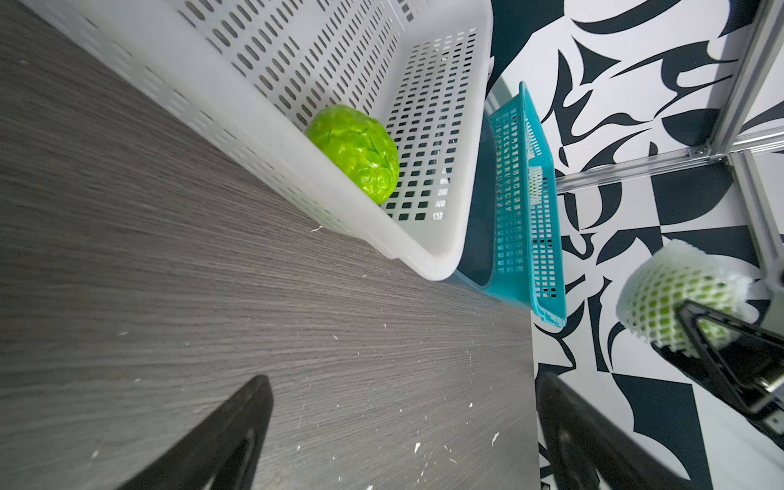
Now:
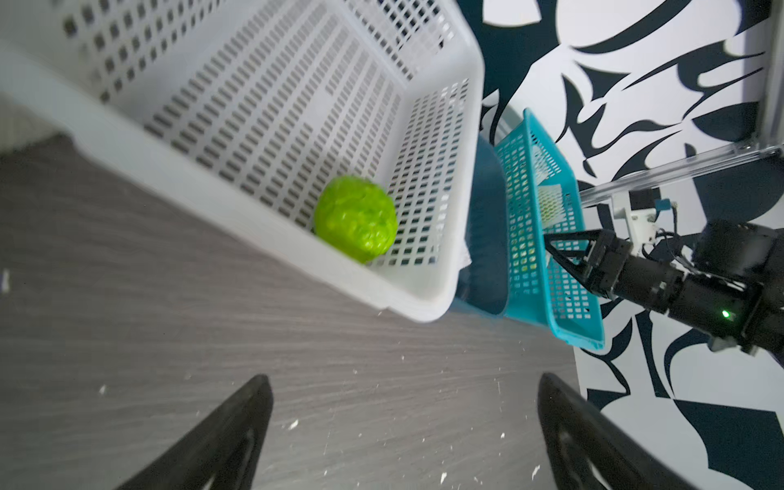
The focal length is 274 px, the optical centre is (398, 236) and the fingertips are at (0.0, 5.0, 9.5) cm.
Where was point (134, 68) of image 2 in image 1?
out of view
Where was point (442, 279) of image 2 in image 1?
[449, 237]
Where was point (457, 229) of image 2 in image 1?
[465, 184]
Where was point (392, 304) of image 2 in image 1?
[405, 254]
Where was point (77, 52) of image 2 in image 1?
out of view
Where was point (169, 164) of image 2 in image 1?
out of view
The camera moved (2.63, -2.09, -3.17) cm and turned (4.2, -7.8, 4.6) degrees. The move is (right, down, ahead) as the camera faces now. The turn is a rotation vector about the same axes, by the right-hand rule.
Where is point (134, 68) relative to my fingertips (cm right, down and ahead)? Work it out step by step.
In image 1: out of view, so can't triangulate
Depth ~ 16.6 cm
Right of the camera ~ -16.1 cm
Down from the camera ~ -9.5 cm
From the fingertips = (right, down, depth) - fingertips = (-16.1, -9.5, 16.6) - (0.0, 5.0, 9.5) = (-16.1, -14.5, 7.1) cm
Between the fingers? no
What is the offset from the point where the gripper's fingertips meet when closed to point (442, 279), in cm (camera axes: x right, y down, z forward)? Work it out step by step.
In image 1: (449, 237)
Lens distortion: small
With the camera's turn undone = (449, 237) rotated by (-4.2, 7.8, -4.6) degrees = (490, 252)
Parallax in x = 490 - 442 = 48 px
Pixels from centre = 490 - 398 = 92 px
Depth = (focal length * move right - pixels from centre * move ahead) / parallax = (274 * 2.63 - 92 * (-3.17)) / 48 = (720.62 - (-291.64)) / 48 = 1012.26 / 48 = 21.1 cm
Right of the camera ~ 3.4 cm
Down from the camera ~ 3.1 cm
From the fingertips = (right, down, depth) - fingertips = (3.4, 3.1, 21.1) - (0.0, 5.0, 9.5) = (3.4, -1.9, 11.6) cm
Between the fingers? no
